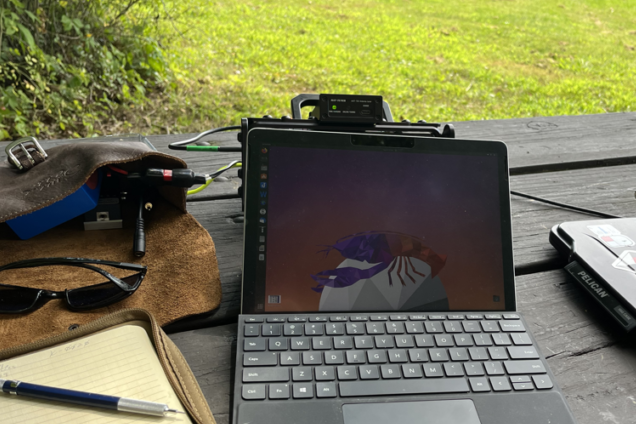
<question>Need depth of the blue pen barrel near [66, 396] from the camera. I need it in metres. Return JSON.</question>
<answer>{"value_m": 0.486}</answer>
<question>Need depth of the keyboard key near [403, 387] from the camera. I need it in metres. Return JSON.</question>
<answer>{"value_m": 0.540}</answer>
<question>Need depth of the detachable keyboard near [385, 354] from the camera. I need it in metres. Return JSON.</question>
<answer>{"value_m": 0.568}</answer>
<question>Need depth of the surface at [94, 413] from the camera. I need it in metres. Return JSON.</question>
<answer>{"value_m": 0.482}</answer>
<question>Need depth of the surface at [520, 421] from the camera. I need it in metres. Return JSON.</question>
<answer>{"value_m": 0.524}</answer>
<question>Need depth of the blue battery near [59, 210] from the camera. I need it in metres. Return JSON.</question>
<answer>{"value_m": 0.683}</answer>
